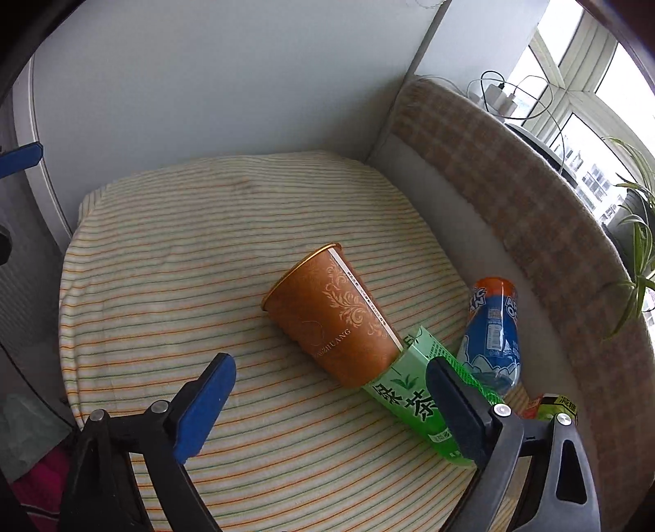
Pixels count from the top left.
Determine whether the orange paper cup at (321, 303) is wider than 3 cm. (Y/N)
Y
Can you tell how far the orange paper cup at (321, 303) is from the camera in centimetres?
14.7 cm
